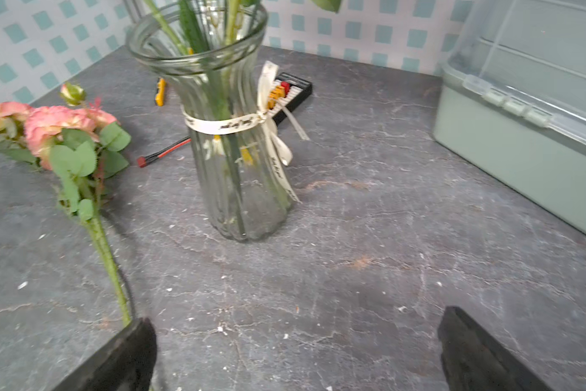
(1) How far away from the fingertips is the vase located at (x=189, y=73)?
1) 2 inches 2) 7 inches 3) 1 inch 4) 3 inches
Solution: 2
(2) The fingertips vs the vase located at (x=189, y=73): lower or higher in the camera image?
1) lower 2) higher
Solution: 1
